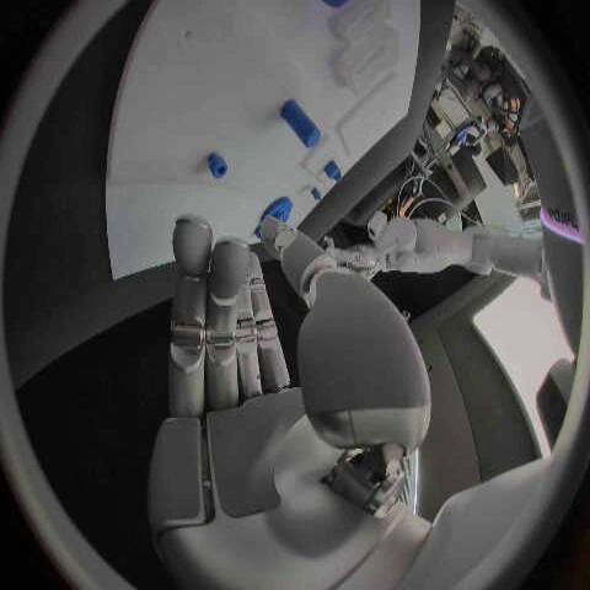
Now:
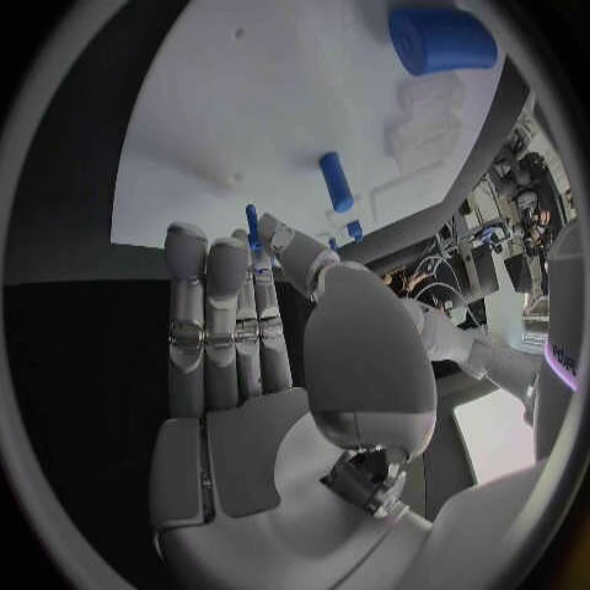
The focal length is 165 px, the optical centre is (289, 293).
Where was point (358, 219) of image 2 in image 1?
[333, 159]
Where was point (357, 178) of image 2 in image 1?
[319, 117]
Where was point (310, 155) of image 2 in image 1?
[271, 110]
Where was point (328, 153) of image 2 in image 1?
[287, 102]
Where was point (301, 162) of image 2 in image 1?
[265, 120]
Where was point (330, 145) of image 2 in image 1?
[286, 95]
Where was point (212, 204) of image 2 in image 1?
[196, 193]
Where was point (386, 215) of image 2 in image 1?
[358, 145]
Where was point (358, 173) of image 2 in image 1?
[318, 112]
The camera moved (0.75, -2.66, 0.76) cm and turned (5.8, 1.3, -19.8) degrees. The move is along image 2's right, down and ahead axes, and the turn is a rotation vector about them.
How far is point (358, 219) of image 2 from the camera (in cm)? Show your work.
Same point in image 1: (333, 159)
Lens distortion: too large to triangulate
Depth by eye ~ 25.8 cm
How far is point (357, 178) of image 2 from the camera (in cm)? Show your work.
Same point in image 1: (319, 117)
Lens distortion: too large to triangulate
Depth by eye ~ 16.3 cm
